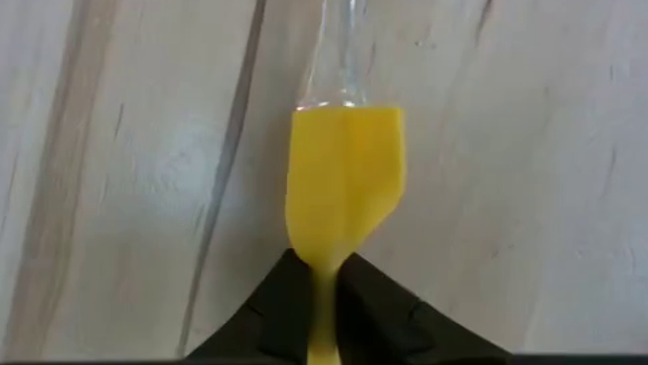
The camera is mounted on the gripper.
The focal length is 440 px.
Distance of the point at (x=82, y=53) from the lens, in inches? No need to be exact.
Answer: 4 in.
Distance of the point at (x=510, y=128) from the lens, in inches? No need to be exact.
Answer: 4 in.
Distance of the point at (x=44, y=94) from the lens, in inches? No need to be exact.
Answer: 4 in.
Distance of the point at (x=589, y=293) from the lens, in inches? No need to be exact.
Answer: 4 in.
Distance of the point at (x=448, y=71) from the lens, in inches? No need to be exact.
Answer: 4 in.
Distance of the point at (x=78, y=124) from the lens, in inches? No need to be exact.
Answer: 4 in.
